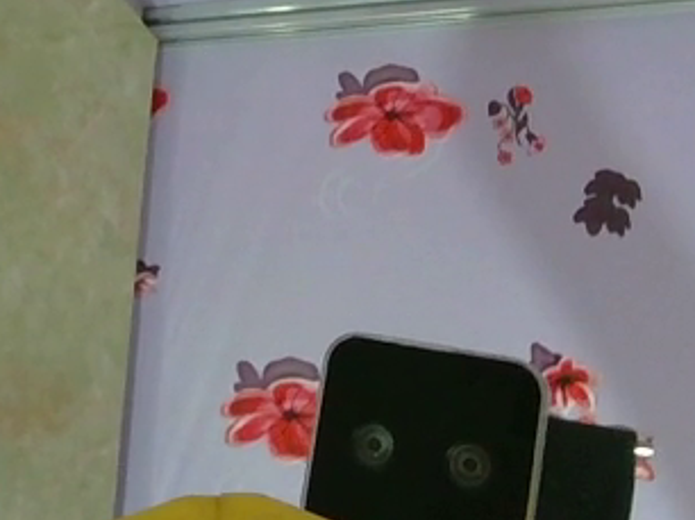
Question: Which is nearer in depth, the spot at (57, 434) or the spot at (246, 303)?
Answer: the spot at (57, 434)

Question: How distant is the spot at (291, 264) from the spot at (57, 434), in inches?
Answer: 10 inches

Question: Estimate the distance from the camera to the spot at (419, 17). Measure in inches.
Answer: 32 inches

